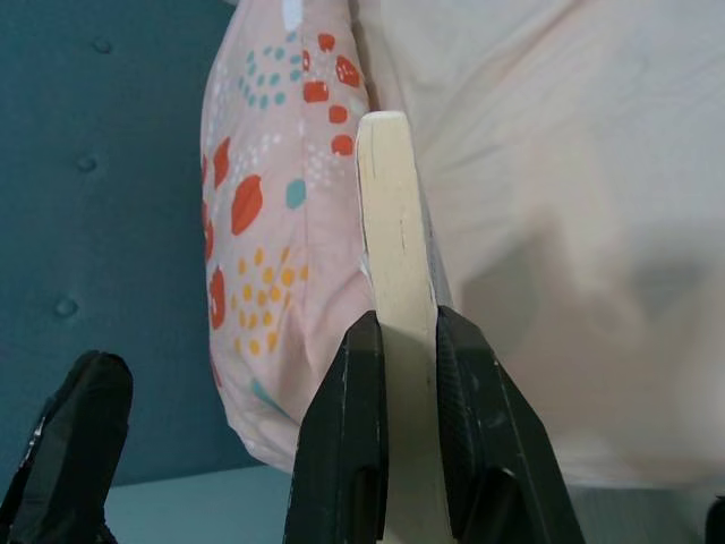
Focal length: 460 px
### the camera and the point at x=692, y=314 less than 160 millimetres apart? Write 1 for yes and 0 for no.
0

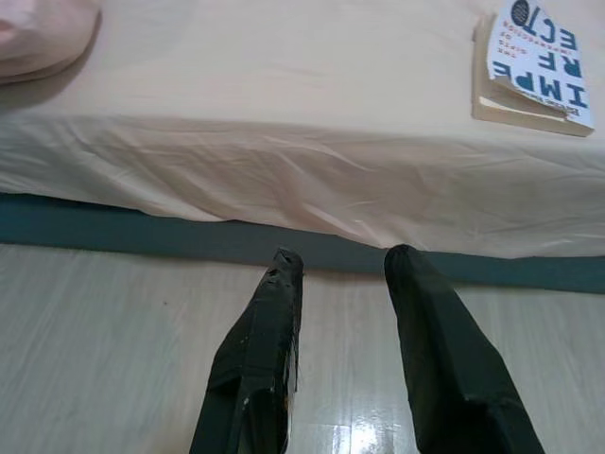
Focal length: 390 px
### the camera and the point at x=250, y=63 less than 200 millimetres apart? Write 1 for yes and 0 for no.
0

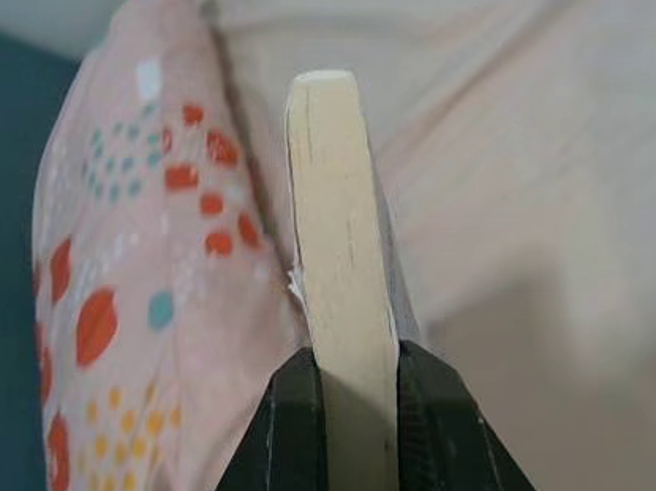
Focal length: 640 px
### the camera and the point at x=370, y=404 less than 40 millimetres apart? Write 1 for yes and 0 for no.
0

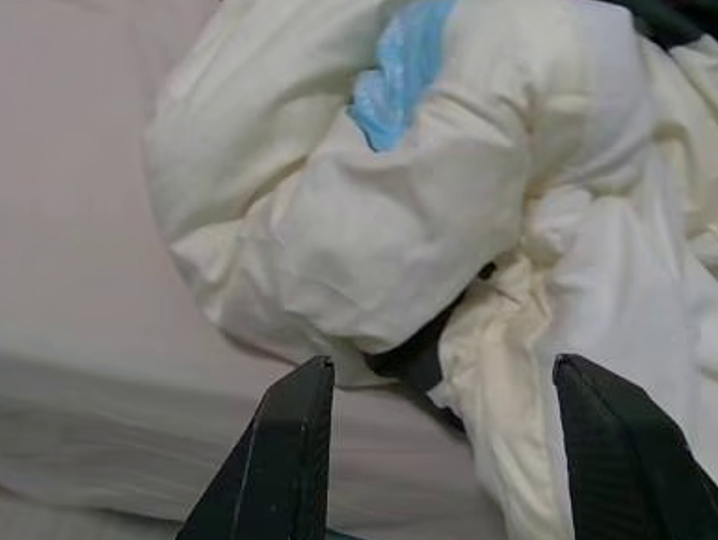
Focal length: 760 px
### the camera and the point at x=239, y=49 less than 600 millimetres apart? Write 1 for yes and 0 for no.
1

